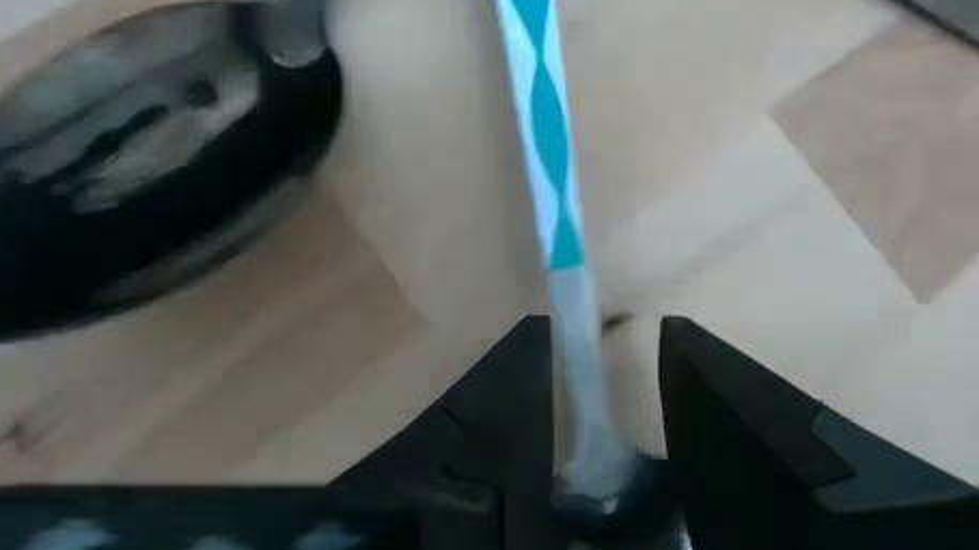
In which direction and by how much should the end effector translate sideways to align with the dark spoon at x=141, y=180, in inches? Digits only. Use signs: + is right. -2.6
